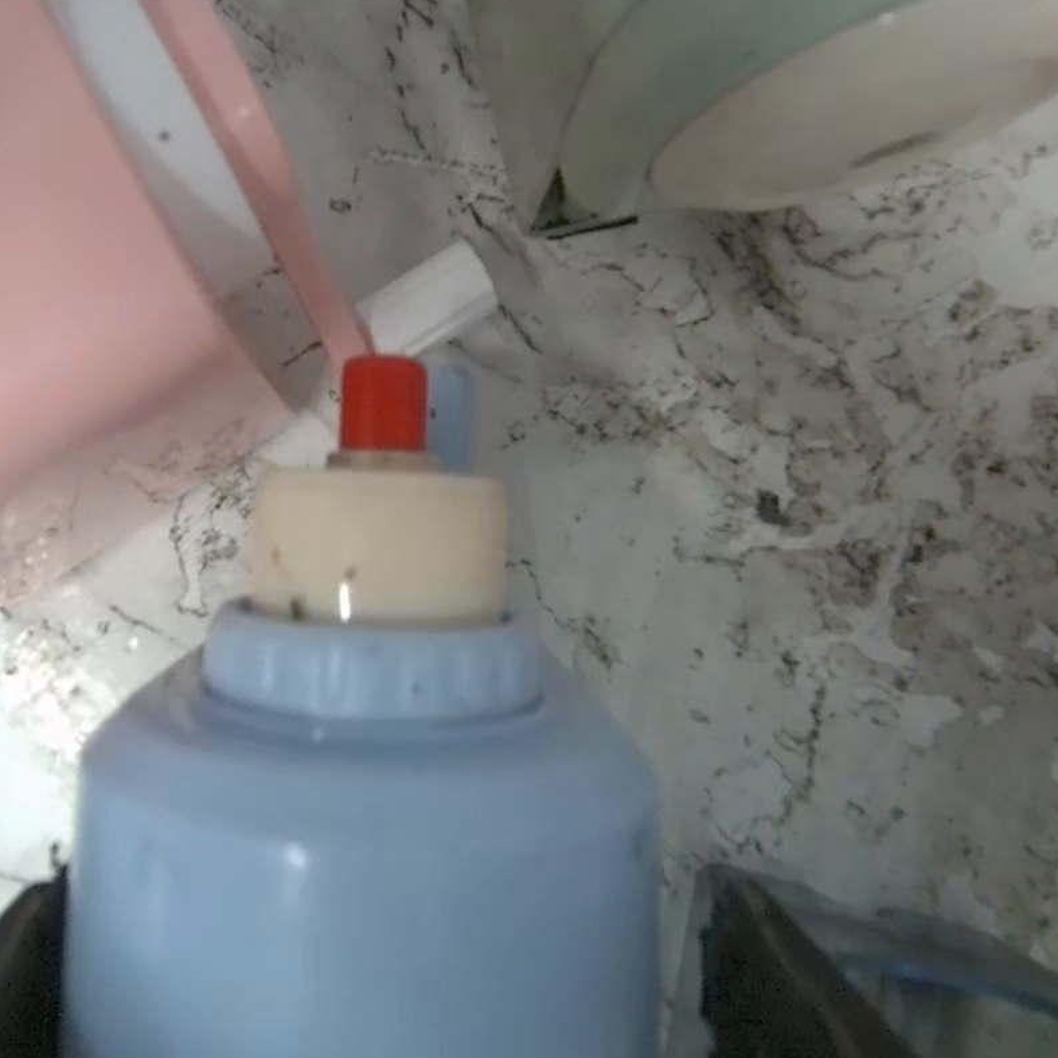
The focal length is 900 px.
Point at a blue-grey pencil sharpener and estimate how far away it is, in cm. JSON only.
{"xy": [369, 904], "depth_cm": 6.4}
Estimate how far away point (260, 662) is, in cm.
7.4
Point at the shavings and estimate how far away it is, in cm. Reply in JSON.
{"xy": [770, 508], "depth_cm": 15.5}
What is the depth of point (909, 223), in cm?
16.0
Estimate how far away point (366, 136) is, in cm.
16.1
